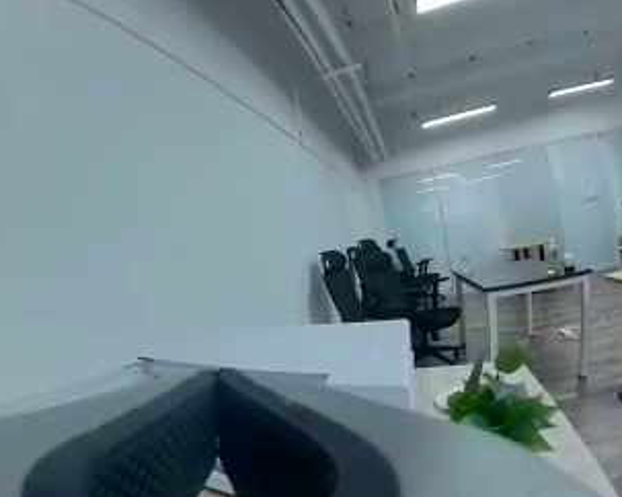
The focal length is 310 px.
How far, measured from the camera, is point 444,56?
4346mm

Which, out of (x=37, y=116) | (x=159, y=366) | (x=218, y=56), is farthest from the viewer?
(x=218, y=56)

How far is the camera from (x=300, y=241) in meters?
2.35

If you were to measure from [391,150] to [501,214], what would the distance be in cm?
225.6

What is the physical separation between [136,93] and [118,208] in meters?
0.48

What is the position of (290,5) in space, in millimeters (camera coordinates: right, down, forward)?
(-48, -1589, 1719)

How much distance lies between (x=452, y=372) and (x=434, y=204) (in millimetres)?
5240

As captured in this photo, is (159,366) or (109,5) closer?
(159,366)

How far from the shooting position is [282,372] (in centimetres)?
40.9

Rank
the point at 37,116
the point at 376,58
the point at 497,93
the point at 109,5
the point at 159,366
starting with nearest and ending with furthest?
the point at 159,366
the point at 37,116
the point at 109,5
the point at 376,58
the point at 497,93

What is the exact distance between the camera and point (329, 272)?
240.0cm

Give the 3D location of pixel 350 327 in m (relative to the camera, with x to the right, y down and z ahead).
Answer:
(0.078, 0.153, 0.617)

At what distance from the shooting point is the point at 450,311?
2.80m

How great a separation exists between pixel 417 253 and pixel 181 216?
208.90 inches

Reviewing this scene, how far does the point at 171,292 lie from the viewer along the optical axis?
1023 mm

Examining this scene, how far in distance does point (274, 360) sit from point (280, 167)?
1898mm

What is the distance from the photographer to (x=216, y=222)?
135.1 centimetres

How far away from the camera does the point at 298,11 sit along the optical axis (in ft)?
5.93

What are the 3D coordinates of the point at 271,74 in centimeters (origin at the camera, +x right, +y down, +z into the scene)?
(-27.1, -146.2, 238.8)

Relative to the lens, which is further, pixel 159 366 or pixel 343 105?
pixel 343 105

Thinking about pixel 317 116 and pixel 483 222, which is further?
pixel 483 222

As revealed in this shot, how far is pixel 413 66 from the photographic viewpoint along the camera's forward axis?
4555mm

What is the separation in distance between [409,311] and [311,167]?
1.57 m
